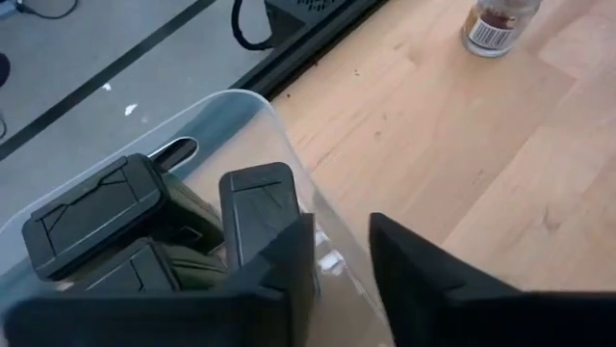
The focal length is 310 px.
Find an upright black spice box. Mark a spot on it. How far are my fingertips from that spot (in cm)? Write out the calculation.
Where the fingertips would meet: at (339, 231), depth: about 11.0 cm
Upright black spice box: at (258, 207), depth: about 12.3 cm
Ahead = object depth - fingertip depth = 12.3 - 11.0 = 1.3 cm
Right of the fingertips: about -3.1 cm
Down from the fingertips: about -0.7 cm
Distance = sqrt(ahead^2 + right^2 + down^2) = sqrt(1.3^2 + (-3.1)^2 + (-0.7)^2) = 3.4 cm
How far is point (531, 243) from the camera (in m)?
0.192
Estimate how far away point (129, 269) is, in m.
0.113
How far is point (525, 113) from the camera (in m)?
0.222
